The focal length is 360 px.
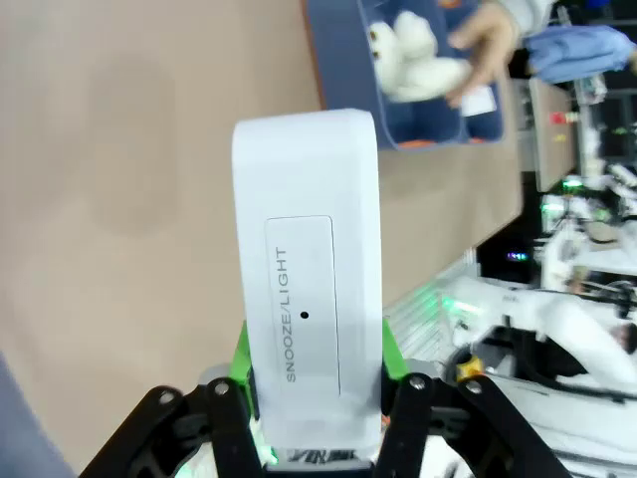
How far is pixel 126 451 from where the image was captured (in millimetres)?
71

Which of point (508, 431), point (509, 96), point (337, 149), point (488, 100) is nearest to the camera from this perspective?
point (508, 431)

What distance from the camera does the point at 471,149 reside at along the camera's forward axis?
0.72m

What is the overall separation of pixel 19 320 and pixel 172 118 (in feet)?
0.78

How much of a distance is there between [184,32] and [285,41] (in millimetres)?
128

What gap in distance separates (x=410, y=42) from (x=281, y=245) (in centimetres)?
45.7

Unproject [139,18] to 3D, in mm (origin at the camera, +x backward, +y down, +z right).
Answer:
(-272, -219, -173)

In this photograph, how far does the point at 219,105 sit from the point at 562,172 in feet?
7.98

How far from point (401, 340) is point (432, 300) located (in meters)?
0.15

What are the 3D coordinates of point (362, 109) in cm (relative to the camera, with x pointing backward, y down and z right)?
(-38.6, -15.3, 5.0)

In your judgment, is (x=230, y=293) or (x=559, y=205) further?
(x=559, y=205)

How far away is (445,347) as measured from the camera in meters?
1.03

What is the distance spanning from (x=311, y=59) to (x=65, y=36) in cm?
29.1

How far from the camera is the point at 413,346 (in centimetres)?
90.2

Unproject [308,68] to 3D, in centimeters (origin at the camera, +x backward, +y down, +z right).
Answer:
(-41.2, -21.8, -1.3)

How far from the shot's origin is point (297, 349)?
0.12 m

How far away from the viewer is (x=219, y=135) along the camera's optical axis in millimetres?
350

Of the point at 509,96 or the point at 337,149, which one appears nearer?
the point at 337,149

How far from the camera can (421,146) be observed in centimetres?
44.0

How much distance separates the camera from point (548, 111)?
171.7 cm

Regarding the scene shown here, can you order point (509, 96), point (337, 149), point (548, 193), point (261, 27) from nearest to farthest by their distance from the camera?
point (337, 149), point (261, 27), point (509, 96), point (548, 193)

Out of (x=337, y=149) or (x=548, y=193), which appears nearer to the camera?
(x=337, y=149)

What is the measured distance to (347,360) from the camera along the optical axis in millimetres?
115
